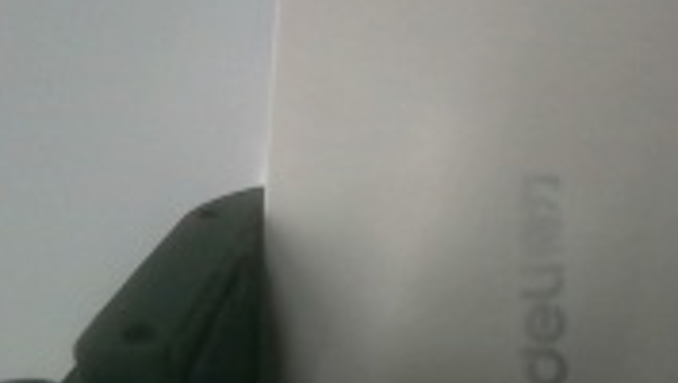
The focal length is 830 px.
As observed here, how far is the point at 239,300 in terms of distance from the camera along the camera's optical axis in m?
0.083

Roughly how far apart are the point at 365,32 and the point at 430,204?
2.1cm

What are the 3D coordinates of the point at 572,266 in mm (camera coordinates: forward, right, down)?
(83, 24, 8)

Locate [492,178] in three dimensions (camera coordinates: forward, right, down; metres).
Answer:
(0.086, 0.016, -0.001)

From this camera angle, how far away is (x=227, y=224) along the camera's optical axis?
91 millimetres

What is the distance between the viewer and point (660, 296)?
0.266 ft

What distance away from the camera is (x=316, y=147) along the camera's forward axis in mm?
92

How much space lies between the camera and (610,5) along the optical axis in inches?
3.50

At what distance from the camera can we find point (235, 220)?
0.091 m

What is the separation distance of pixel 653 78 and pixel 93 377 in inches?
2.44

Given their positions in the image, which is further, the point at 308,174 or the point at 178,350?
the point at 308,174

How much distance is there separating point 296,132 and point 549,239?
1.17 inches

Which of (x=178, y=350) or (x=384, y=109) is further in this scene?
(x=384, y=109)

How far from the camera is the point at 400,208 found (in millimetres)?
88

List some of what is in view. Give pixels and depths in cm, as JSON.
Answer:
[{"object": "white eraser", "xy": [542, 120], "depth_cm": 8.7}]

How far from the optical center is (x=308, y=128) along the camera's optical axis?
9.2 cm
